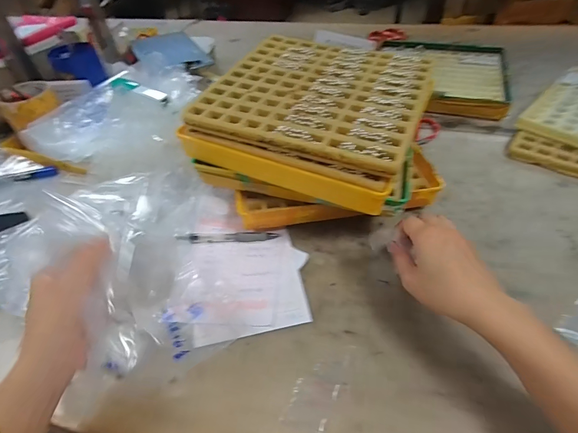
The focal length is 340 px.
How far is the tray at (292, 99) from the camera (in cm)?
43.6
